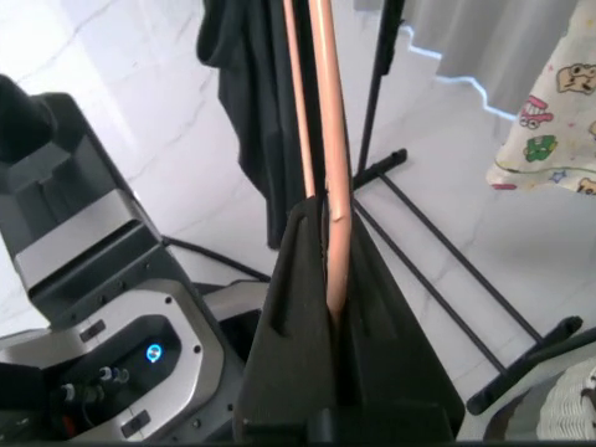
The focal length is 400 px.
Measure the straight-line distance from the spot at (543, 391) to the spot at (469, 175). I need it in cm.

Around 76.7 cm, point to point.

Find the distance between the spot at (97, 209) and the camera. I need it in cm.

That's 45.0 cm.

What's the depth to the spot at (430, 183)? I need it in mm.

The camera is 1348 mm from the spot at (430, 183).

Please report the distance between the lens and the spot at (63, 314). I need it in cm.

Close to 43.0 cm.

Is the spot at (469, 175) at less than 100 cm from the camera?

No.

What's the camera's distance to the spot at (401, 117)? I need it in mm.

Its depth is about 1495 mm.

